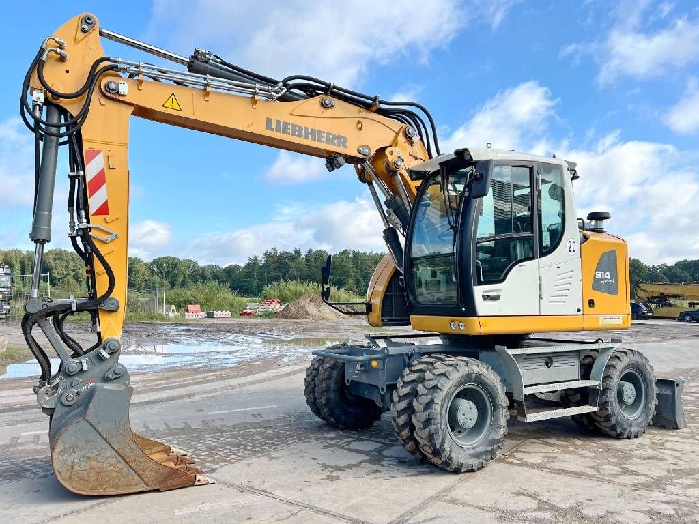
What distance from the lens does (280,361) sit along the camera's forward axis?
1434cm

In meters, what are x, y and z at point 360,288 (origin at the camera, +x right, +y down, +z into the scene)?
(0.92, 2.29, 50.44)

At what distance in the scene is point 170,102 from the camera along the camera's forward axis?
5.44 m

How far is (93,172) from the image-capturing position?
16.5 ft

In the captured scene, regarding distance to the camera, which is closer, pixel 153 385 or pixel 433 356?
pixel 433 356

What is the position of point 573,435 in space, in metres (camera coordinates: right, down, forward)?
(2.59, 2.01, 6.69)

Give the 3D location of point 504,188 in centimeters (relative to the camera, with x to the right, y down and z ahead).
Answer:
(159, -75, 593)

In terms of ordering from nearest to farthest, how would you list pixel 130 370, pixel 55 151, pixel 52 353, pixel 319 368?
pixel 55 151 < pixel 319 368 < pixel 130 370 < pixel 52 353

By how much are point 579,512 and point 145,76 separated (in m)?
5.17

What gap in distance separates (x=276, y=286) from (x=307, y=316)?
934 centimetres

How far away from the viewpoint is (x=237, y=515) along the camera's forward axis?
4145mm

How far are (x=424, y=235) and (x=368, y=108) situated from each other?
1741 mm

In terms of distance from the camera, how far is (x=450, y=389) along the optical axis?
522 centimetres

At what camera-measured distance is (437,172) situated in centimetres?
623

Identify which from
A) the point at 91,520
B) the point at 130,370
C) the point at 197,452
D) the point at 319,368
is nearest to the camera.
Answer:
the point at 91,520

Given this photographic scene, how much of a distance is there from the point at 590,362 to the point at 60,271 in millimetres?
58810

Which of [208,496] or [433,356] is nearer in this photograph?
[208,496]

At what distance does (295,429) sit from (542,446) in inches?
109

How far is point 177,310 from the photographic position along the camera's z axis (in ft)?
121

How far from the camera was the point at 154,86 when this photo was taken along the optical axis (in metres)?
5.38

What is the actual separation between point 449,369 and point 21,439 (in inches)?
188

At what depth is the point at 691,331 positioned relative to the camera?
84.2 ft
